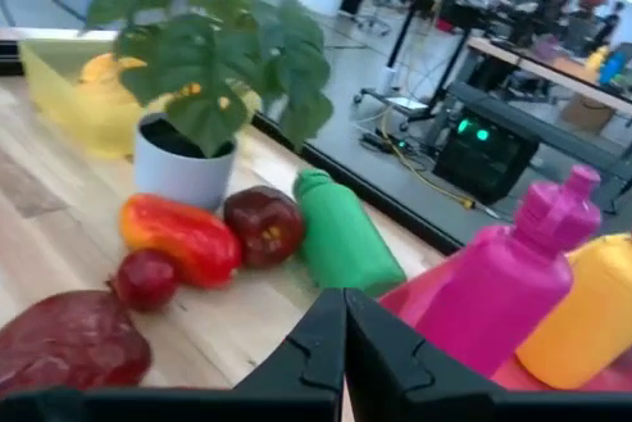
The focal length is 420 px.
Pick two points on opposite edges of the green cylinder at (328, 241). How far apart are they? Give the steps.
True span ≈ 7.4 cm
Opposite edges: (303, 257), (368, 217)
Span in pixels = sqrt((368 - 303)^2 + (257 - 217)^2) = 76 px
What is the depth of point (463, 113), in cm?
284.8
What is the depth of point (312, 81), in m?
0.330
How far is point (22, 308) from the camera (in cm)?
29.8
